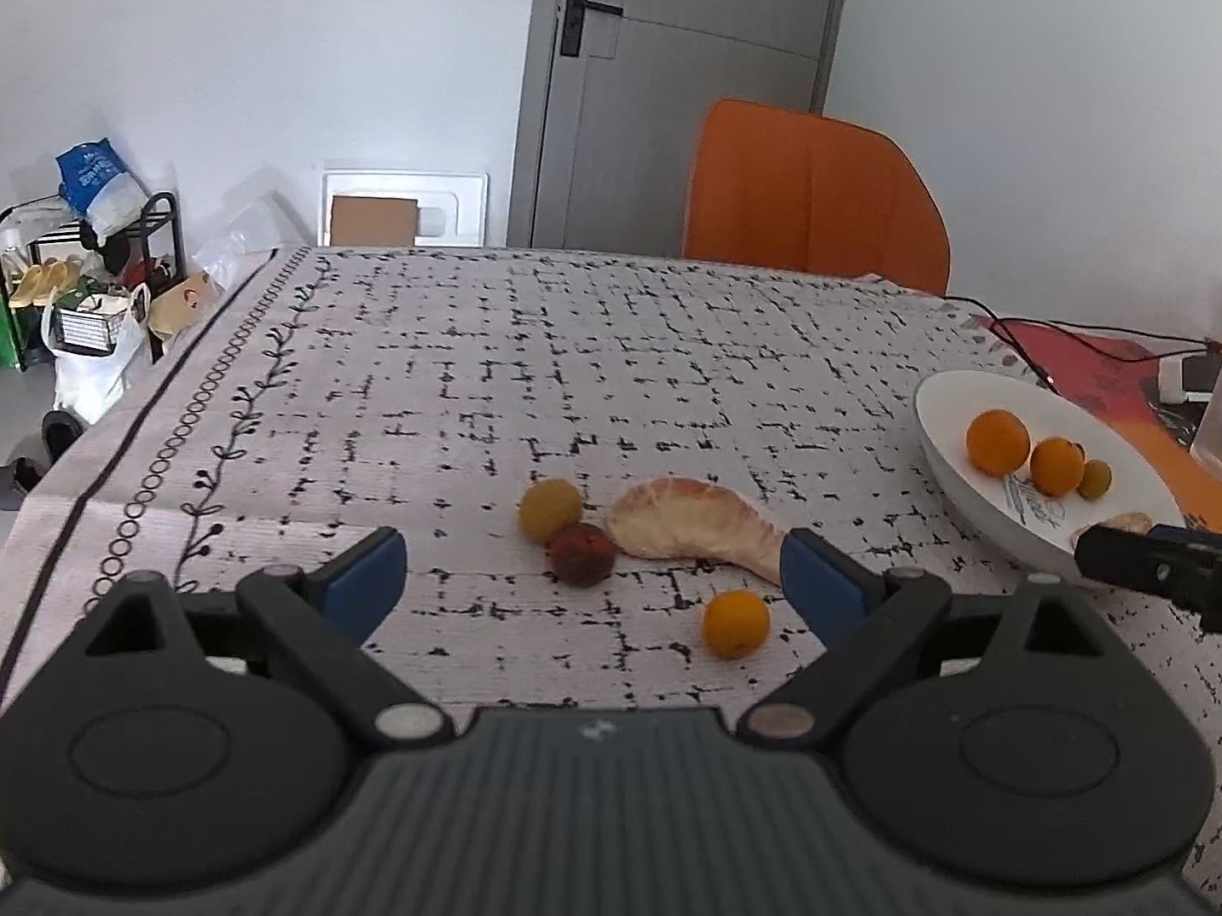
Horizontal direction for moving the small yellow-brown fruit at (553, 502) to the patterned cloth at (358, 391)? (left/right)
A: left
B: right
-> A
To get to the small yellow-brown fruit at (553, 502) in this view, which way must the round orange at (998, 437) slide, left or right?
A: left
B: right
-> A
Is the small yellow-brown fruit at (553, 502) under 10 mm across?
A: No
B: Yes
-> A
